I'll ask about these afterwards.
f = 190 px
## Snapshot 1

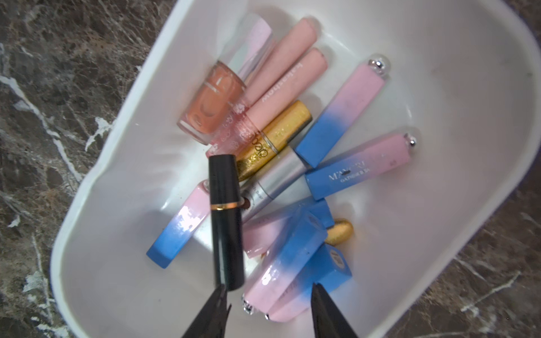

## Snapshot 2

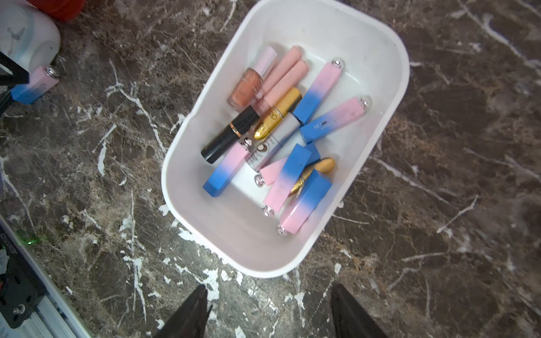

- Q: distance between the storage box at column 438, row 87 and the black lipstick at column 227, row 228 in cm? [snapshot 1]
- My estimate is 15.3 cm.
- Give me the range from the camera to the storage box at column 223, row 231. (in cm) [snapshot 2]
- Looks like 20.7 cm.
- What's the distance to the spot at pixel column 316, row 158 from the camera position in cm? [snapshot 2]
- 21.4 cm from the camera.
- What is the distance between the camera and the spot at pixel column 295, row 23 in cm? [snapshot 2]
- 21.2 cm from the camera.
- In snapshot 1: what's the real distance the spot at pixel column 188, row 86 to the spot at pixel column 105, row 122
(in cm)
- About 10.2 cm.
